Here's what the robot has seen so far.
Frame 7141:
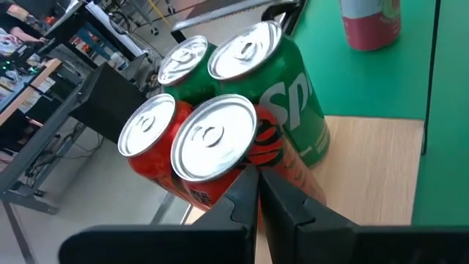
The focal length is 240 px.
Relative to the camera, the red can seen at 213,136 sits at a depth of 0.12m.
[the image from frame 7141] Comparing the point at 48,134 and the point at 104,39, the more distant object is the point at 104,39.
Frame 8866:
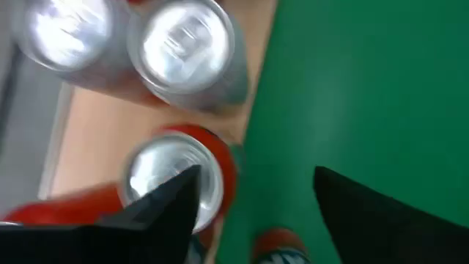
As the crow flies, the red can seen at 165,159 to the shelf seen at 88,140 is 0.18m.
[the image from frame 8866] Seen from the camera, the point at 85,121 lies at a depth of 0.26m.
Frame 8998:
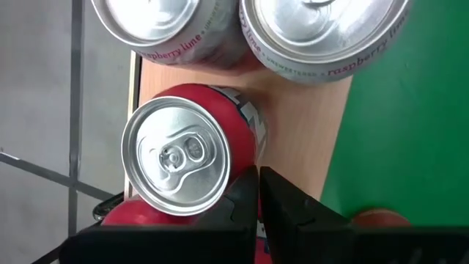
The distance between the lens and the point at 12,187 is 1.72m.
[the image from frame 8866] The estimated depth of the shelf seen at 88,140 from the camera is 0.25m.
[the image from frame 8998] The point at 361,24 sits 0.07m from the camera.
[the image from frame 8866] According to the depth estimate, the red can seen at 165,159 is 0.12m from the camera.
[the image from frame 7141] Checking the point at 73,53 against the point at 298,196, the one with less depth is the point at 298,196.
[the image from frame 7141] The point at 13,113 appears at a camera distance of 2.09m.
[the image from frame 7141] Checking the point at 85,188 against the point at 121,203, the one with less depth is the point at 121,203.
